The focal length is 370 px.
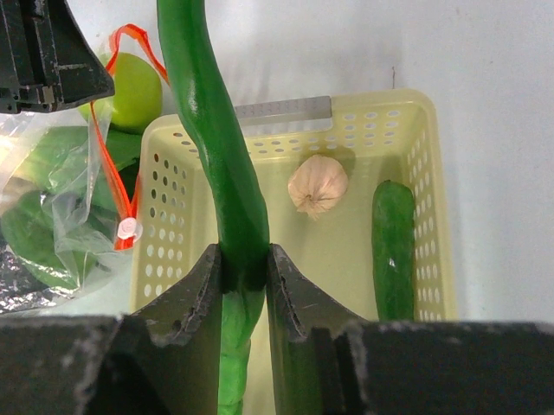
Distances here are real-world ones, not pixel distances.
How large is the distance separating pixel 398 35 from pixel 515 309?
0.817 ft

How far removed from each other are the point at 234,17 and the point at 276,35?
0.178ft

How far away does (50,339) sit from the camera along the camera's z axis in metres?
0.032

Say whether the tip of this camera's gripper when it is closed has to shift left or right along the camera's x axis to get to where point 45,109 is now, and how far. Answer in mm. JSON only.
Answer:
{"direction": "left", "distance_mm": 117}

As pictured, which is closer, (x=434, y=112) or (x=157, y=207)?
(x=434, y=112)

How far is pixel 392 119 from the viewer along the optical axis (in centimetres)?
26.8

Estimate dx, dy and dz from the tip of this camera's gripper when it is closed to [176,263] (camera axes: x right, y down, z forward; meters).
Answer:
(-0.075, 0.030, 0.166)

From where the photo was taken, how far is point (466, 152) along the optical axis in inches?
12.42

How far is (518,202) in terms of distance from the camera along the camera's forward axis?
0.983ft

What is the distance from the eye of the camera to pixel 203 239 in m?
0.341

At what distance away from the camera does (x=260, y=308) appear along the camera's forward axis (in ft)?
0.466

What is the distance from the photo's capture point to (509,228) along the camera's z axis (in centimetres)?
29.7

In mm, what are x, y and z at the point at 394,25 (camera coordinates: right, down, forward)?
(107, -169, 353)

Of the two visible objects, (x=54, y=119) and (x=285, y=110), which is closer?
(x=285, y=110)

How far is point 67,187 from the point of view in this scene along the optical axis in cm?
28.8

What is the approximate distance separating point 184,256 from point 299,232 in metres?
0.105

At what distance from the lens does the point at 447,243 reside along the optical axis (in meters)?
0.225

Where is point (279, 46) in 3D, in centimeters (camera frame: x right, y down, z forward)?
(0.1, -16.1, 37.2)

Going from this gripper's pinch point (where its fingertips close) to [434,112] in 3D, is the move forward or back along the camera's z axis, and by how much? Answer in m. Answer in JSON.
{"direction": "forward", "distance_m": 0.093}

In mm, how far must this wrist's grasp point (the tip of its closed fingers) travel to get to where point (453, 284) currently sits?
136

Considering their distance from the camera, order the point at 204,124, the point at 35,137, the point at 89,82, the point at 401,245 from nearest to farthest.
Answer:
the point at 204,124 < the point at 89,82 < the point at 401,245 < the point at 35,137

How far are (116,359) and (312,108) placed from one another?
246 millimetres

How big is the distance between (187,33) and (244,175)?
0.042 metres

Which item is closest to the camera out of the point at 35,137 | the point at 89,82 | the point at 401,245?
the point at 89,82

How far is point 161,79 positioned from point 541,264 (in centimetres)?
37.3

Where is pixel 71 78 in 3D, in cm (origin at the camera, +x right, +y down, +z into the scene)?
(-12.8, -8.1, 22.1)

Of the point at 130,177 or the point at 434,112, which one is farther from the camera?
the point at 130,177
